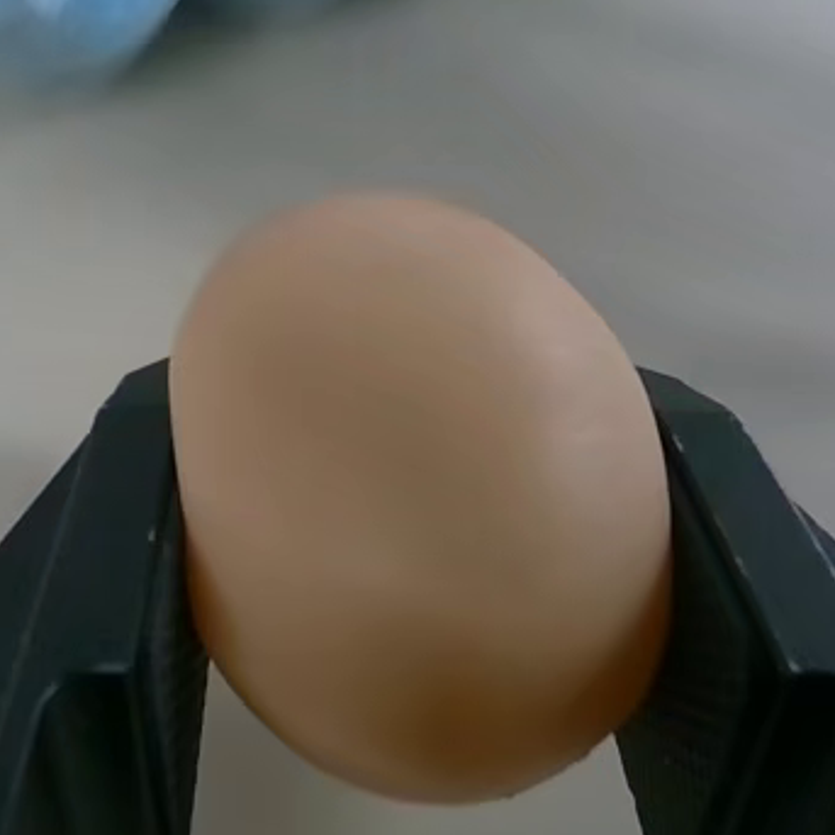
Measured from the camera, the smooth tan oval egg is 64 mm away.
The estimated width of the smooth tan oval egg is 34 mm.
